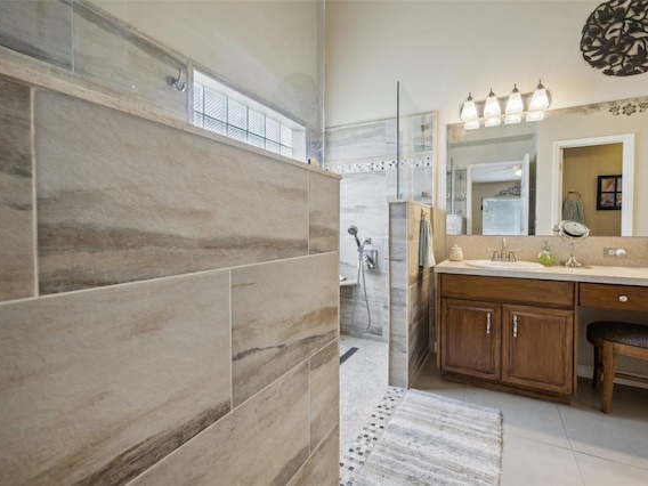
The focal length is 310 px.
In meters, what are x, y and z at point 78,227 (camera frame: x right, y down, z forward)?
(-0.27, -0.02, 0.36)

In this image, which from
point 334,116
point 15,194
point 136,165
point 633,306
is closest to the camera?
point 15,194

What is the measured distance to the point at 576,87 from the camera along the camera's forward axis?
221 cm

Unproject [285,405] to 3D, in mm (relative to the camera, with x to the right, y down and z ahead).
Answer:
(-85, 371, 712)

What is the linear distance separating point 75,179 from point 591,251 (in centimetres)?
293

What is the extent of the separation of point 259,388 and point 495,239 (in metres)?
2.46

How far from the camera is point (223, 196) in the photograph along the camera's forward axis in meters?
0.54

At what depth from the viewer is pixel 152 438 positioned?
1.46 feet

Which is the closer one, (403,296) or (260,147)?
(260,147)

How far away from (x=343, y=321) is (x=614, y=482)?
2240 millimetres

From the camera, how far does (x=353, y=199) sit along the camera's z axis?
3.18 metres

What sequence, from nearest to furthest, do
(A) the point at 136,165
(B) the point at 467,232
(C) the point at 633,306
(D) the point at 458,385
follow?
(A) the point at 136,165 < (C) the point at 633,306 < (D) the point at 458,385 < (B) the point at 467,232

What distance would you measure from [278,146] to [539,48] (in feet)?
8.77

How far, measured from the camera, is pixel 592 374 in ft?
7.14

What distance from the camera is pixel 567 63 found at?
2.23m

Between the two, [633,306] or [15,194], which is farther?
[633,306]

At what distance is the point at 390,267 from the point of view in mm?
2156

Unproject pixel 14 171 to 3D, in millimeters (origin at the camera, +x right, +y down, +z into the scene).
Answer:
(-294, -68, 310)

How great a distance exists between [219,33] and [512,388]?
2.50m

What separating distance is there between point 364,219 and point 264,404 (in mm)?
2603

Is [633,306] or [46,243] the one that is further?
[633,306]

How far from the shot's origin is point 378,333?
3.12 m

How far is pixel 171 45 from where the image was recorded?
3.26 ft
